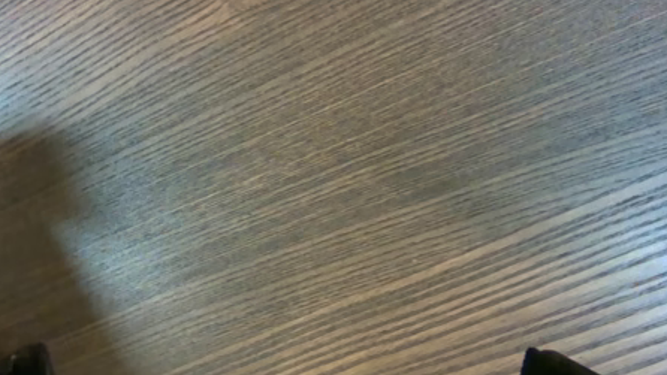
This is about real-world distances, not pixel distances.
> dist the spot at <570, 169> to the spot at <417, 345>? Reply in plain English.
I get 94 mm.
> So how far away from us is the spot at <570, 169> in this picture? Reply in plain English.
192 mm, roughly.
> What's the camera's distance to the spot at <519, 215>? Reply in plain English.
The spot at <519, 215> sits about 196 mm away.
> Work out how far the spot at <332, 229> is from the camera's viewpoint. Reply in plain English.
That's 201 mm.
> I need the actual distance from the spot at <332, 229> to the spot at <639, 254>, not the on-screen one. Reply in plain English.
120 mm or so.
